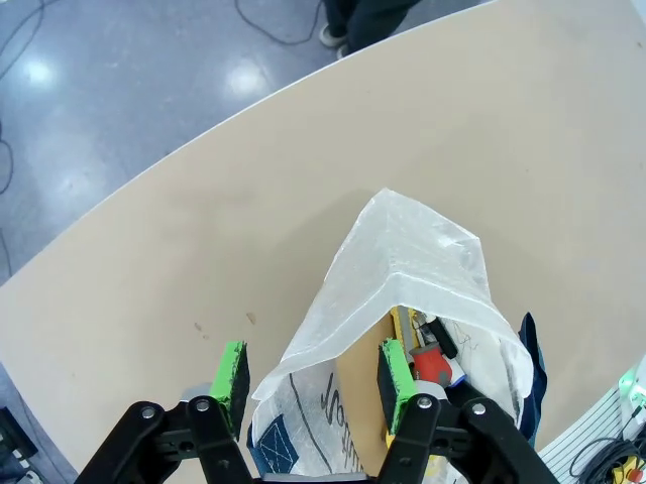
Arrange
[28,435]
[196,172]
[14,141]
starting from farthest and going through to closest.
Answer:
[28,435], [14,141], [196,172]

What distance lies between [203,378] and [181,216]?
177 mm

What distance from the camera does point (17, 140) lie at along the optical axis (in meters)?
1.127

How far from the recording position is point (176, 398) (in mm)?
371

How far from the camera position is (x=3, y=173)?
113.3 cm

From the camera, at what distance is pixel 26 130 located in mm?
1127

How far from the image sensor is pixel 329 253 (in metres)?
0.371

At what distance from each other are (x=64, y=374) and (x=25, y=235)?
1.205m

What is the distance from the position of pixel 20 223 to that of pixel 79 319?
1250 mm

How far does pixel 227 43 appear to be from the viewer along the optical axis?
1.160m

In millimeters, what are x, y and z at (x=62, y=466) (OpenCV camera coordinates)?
(-1282, 1099, 1284)

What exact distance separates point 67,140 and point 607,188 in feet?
5.244

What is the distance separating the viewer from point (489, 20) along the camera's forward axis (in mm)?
357

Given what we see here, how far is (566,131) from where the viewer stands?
37.3 centimetres

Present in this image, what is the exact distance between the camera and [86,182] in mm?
1167

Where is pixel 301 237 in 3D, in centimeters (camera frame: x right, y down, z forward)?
(-1.4, -1.2, 36.9)

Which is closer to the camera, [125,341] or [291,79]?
[125,341]

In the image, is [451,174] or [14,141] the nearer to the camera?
[451,174]

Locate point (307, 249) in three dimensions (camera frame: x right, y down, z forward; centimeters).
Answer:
(-0.8, 0.0, 37.0)

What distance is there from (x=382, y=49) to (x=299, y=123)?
12.8 centimetres

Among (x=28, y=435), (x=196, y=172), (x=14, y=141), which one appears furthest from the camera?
(x=28, y=435)

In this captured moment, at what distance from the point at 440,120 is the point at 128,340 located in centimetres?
42.2

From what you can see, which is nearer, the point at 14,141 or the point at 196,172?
the point at 196,172
